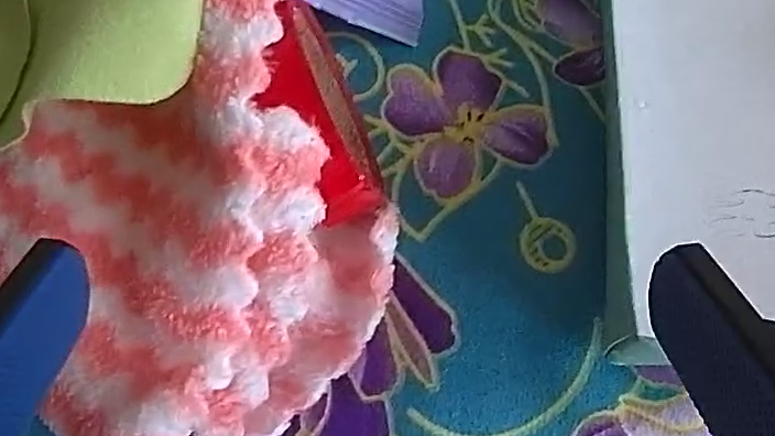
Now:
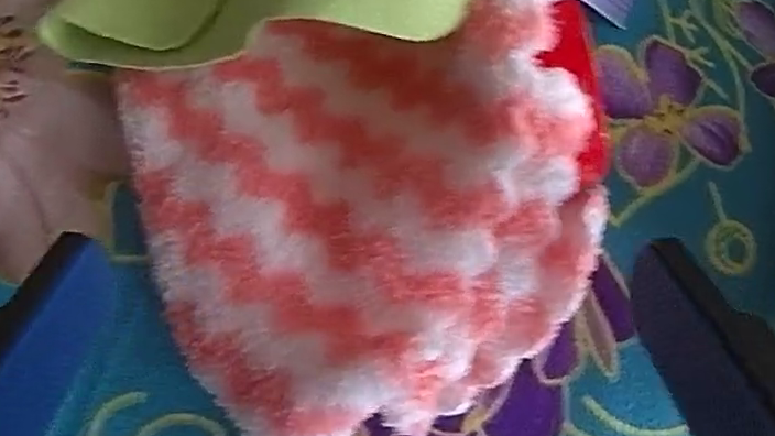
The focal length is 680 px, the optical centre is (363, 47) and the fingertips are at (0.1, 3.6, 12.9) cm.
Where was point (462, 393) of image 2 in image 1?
[277, 416]
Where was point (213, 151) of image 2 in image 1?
[30, 222]
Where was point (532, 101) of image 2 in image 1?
[254, 142]
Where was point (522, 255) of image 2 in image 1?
[290, 284]
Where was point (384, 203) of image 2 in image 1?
[158, 250]
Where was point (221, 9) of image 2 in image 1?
[16, 96]
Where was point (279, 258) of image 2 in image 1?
[88, 310]
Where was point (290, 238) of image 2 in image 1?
[94, 291]
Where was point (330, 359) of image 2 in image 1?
[132, 395]
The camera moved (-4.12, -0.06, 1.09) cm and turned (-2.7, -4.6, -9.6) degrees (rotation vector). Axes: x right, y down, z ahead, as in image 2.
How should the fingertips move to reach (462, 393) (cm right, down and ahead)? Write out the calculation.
In image 1: (277, 416)
Lens distortion: too large to triangulate
Depth by eye ≈ 12.6 cm
Right of the camera ≈ 2.1 cm
Down from the camera ≈ 7.1 cm
Offset = (right, down, depth) - fingertips = (2.1, 7.1, 12.6) - (0.1, 3.6, 12.9) = (2.0, 3.5, -0.3) cm
Between the fingers? no
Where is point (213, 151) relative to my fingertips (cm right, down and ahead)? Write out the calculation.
In image 1: (30, 222)
Lens distortion: too large to triangulate
Depth by eye ≈ 14.5 cm
Right of the camera = (x - centre x) × depth / focal length = (213 - 363) × 14.5 / 680 = -3.2 cm
Down from the camera = (y - centre y) × depth / focal length = (151 - 47) × 14.5 / 680 = 2.2 cm
Offset = (right, down, depth) - fingertips = (-3.2, 2.2, 14.5) - (0.1, 3.6, 12.9) = (-3.3, -1.4, 1.6) cm
Between the fingers? no
